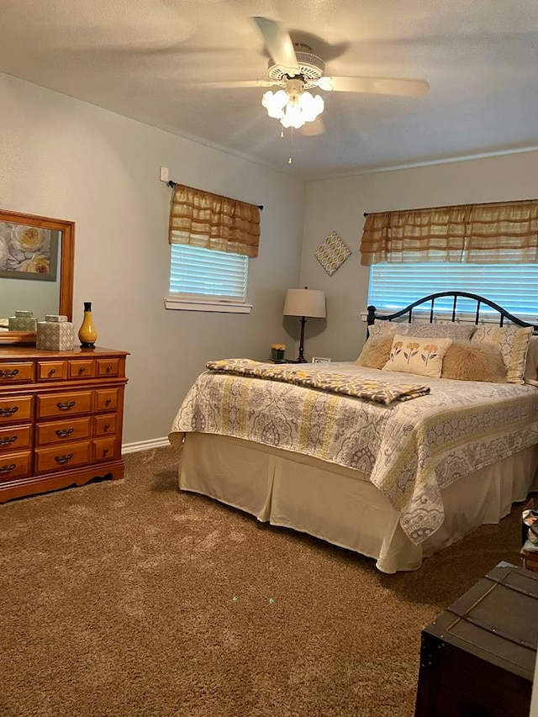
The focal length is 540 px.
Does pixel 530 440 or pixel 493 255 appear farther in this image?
pixel 493 255

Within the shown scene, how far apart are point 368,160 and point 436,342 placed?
1.82 metres

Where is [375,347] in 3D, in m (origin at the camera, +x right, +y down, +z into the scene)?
(0.82, -0.08, 4.12)

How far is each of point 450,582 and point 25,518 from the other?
2.14 m

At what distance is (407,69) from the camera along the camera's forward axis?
2863 millimetres

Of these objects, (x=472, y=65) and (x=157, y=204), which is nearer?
(x=472, y=65)

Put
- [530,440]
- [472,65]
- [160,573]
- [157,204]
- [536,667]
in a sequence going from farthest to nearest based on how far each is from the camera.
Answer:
[157,204], [530,440], [472,65], [160,573], [536,667]

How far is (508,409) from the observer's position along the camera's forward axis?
309cm

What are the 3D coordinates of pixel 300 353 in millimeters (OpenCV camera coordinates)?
(306, -49, 5219)

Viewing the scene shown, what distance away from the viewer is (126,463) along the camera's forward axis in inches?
153

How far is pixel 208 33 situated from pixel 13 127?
1474mm

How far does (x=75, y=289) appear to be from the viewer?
148 inches

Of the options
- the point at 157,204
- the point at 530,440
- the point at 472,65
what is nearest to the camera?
the point at 472,65

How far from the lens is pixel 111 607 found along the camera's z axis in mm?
2055

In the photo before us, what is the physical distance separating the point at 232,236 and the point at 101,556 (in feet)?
10.1

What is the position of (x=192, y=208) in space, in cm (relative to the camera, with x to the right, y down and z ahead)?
(-63, -124, 442)

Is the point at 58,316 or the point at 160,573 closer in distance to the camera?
the point at 160,573

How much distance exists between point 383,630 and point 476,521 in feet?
3.89

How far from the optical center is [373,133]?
390cm

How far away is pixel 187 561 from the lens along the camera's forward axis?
245 centimetres

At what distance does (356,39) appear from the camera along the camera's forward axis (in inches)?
102

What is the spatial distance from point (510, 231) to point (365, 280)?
4.39ft

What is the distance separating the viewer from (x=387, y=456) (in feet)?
7.79
